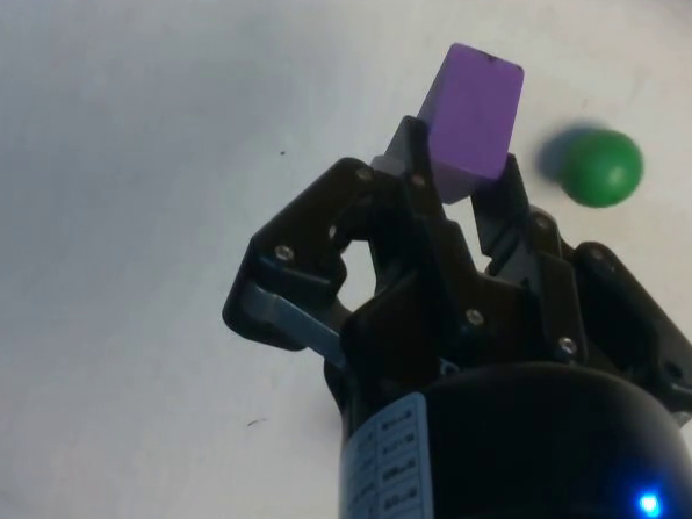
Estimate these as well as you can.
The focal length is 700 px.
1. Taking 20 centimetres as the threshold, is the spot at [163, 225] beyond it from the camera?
yes
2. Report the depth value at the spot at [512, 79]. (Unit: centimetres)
22.5 centimetres or so.
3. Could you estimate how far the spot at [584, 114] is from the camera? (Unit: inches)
15.4 inches.
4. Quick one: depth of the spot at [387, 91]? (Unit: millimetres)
Close to 379 millimetres.
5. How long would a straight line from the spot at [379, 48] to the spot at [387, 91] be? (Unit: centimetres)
Close to 2.3 centimetres.
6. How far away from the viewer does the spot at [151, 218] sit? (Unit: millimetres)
Looks like 414 millimetres.
